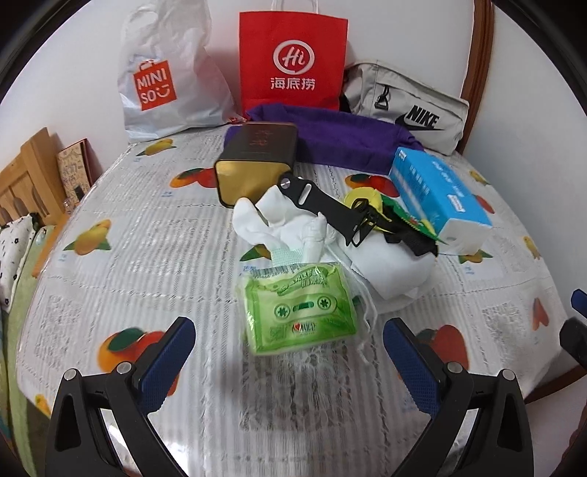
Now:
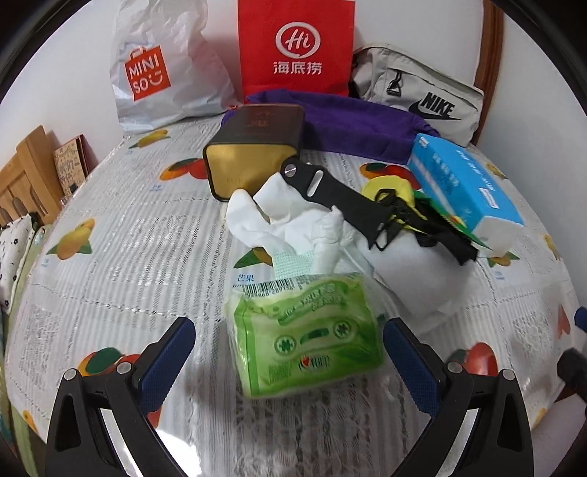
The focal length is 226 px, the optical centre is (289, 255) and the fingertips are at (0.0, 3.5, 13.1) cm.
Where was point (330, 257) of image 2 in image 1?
[317, 252]
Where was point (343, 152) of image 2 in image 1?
[331, 164]
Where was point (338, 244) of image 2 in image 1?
[323, 242]
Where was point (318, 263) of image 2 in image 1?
[307, 256]
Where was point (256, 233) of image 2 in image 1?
[258, 234]
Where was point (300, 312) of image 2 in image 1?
[293, 287]
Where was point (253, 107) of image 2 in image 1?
[253, 125]
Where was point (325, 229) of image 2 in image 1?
[313, 230]
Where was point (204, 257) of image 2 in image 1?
[215, 252]
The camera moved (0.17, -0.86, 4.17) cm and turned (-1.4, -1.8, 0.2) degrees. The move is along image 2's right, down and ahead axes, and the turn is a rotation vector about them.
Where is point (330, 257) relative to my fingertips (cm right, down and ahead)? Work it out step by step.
Same point in image 1: (317, 252)
Lens distortion: small
Without the rotation = (317, 252) rotated by (1.4, 1.8, -0.2) degrees = (324, 246)
Parallax in y = 246 - 257 = -11 px
Pixels from centre = 246 - 255 = -9 px
Depth = (focal length × move down - pixels from centre × move ahead) / parallax = (226 × (-0.86) - (-9) × 4.17) / (-11) = (-194.36 - (-37.53)) / (-11) = -156.83 / (-11) = 14.3 cm
Right of the camera = (x - centre x) × depth / focal length = (330 - 289) × 14.3 / 226 = 2.6 cm
Down from the camera = (y - centre y) × depth / focal length = (257 - 255) × 14.3 / 226 = 0.1 cm
Offset = (right, down, depth) - fingertips = (2.6, 0.1, 14.3) - (0.0, 3.5, 13.1) = (2.6, -3.4, 1.2) cm
Between the fingers? no
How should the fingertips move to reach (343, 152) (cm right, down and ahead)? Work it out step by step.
Same point in image 1: (331, 164)
Lens distortion: small
Without the rotation = (331, 164) rotated by (1.4, 1.8, -0.2) degrees = (339, 157)
Parallax in y = 157 - 152 = 5 px, too small to triangulate
Depth ≈ 27.1 cm
Right of the camera ≈ 7.1 cm
Down from the camera ≈ -13.6 cm
Offset = (right, down, depth) - fingertips = (7.1, -13.6, 27.1) - (0.0, 3.5, 13.1) = (7.1, -17.1, 14.0) cm
Between the fingers? no
